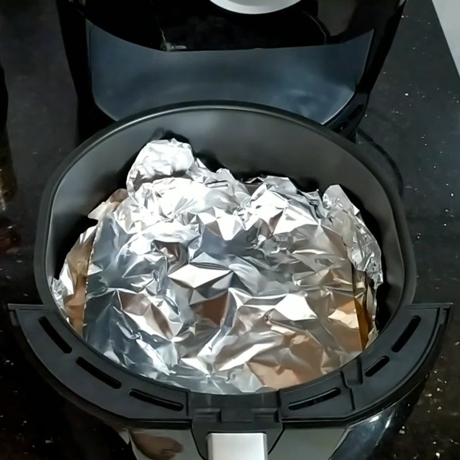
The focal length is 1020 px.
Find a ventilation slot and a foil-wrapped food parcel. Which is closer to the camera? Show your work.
Ventilation slot: at (156, 401), depth: about 49.7 cm
Foil-wrapped food parcel: at (222, 277), depth: about 63.7 cm
Comparison: 49.7 < 63.7
Closer: ventilation slot
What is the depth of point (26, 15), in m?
0.772
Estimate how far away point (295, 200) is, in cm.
66.0
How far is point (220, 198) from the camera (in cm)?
66.7
